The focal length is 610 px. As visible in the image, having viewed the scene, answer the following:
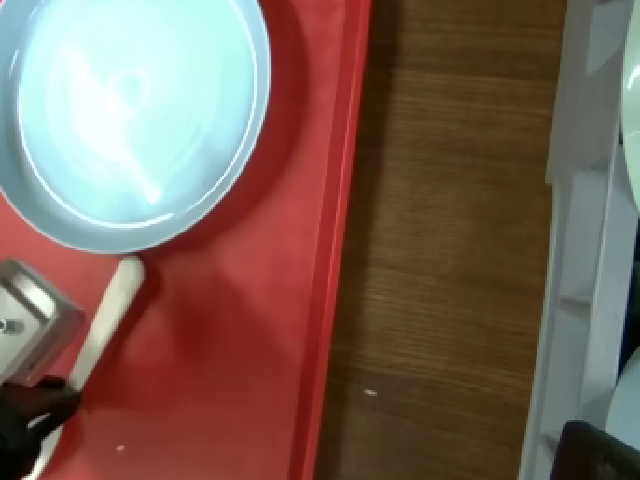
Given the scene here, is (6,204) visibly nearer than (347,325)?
No

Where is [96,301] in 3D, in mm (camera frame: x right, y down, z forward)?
(-130, 36, 342)

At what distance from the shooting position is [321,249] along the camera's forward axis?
0.306m

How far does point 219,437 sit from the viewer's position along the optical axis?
12.77 inches

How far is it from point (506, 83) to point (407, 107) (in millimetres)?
47

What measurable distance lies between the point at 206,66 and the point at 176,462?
21.7 cm

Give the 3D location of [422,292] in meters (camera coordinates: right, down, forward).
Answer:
(0.049, 0.025, 0.302)

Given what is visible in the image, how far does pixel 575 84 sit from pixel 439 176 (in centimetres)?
7.5

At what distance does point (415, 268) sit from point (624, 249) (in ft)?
0.401

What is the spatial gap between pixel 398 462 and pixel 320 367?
0.202ft

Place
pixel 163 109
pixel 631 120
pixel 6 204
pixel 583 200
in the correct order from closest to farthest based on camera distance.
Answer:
pixel 631 120
pixel 583 200
pixel 163 109
pixel 6 204

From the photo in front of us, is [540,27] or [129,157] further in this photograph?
[129,157]

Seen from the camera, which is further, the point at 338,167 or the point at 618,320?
the point at 338,167

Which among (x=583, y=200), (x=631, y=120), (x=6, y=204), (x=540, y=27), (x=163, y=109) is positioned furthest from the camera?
(x=6, y=204)

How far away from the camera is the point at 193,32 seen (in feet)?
1.061

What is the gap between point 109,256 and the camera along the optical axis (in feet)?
1.117

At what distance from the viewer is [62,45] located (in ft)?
1.127

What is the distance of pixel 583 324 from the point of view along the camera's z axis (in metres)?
0.205

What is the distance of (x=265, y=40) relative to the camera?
297mm

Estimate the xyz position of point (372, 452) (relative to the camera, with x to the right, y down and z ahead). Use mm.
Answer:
(25, 106, 307)

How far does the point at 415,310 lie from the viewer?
303 mm

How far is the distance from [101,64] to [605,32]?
0.257 metres

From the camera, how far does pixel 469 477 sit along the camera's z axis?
0.975 ft
